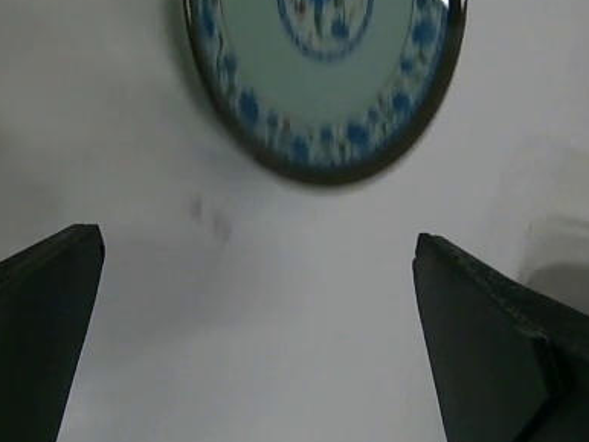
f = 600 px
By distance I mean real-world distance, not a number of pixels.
What is the direct line distance between pixel (41,58) and pixel (360,6)? Tell me briefly. The straight-line distance between pixel (41,58) and pixel (360,6) is 13.9 centimetres.
Estimate depth: pixel (513,418). Tell me briefly. Measured from the camera, pixel (513,418) is 8.9 centimetres away.
What's the distance from my viewpoint to pixel (48,192)? Answer in a sentence. From the viewpoint of this photo, pixel (48,192) is 18.0 centimetres away.
Please compute the straight-line distance between pixel (565,372) and pixel (54,307). Answer in a sentence. The segment joining pixel (565,372) and pixel (54,307) has a length of 9.4 centimetres.
Judging by depth only, is pixel (565,372) nearer to the viewer than pixel (54,307)? (Y/N) Y.
Along the viewing direction, how far away is pixel (360,6)? Tell me briefly. The range from the camera to pixel (360,6) is 25.2 centimetres.
Estimate the camera's range to pixel (9,403). Tell me briefly. The photo places pixel (9,403) at a depth of 10.3 centimetres.
What's the camera's distance to pixel (41,58)? Tell me briefly. The depth at pixel (41,58) is 17.0 centimetres.
